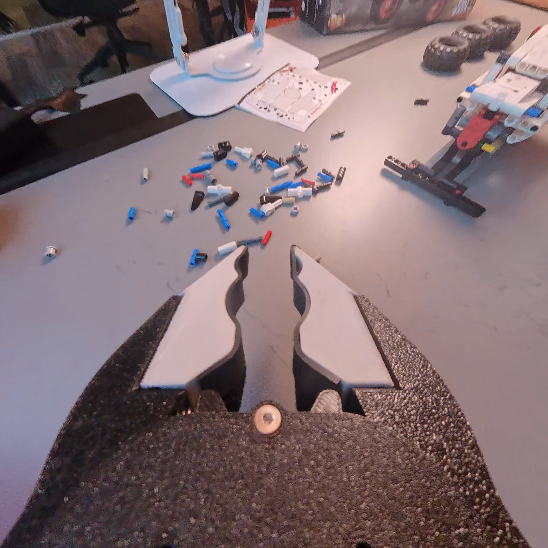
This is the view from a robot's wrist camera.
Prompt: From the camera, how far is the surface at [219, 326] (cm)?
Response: I'd say 8.1 cm.

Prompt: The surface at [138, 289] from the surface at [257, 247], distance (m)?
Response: roughly 0.106 m

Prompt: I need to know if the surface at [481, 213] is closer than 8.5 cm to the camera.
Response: no

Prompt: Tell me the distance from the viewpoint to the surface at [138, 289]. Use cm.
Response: It's 19.1 cm away.

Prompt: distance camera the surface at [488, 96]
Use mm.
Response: Roughly 181 mm.

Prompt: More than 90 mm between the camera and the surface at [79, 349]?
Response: yes

